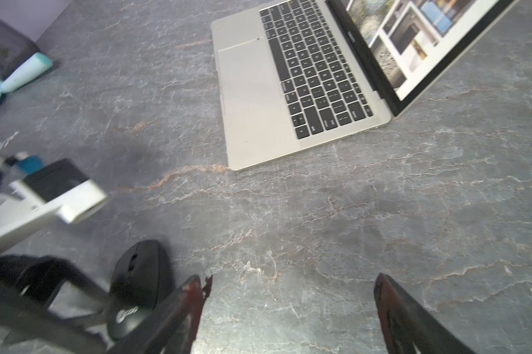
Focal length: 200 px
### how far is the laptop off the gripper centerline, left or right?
Right: 5.3 cm

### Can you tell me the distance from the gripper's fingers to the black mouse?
Roughly 19.2 cm

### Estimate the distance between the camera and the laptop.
Roughly 29.8 cm

